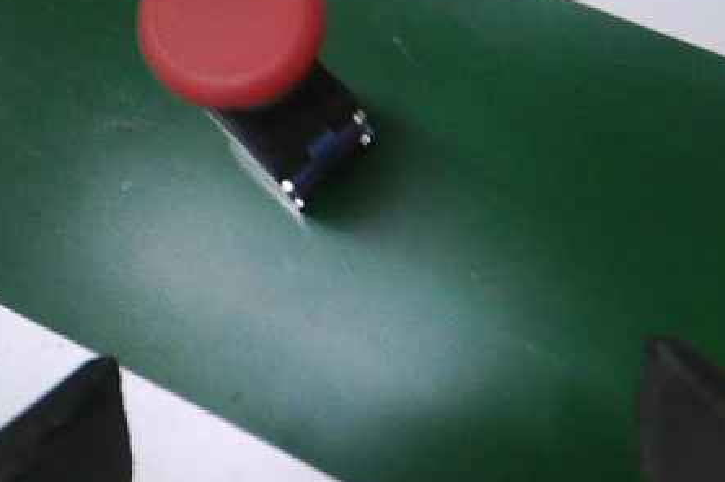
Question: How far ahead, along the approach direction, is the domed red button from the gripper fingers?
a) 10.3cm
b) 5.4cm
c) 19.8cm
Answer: b

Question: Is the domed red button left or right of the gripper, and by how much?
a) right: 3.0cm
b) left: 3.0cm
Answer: b

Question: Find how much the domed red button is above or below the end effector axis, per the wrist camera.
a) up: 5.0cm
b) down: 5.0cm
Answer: a

